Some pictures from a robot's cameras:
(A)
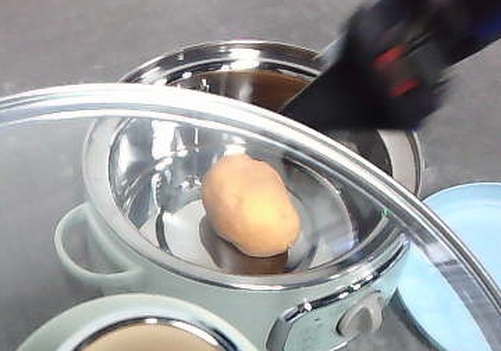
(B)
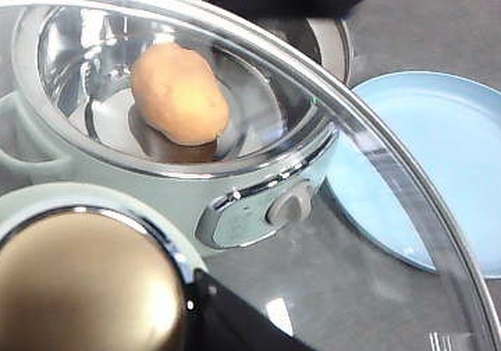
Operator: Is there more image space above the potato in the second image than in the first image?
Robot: no
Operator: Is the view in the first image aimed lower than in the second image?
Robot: no
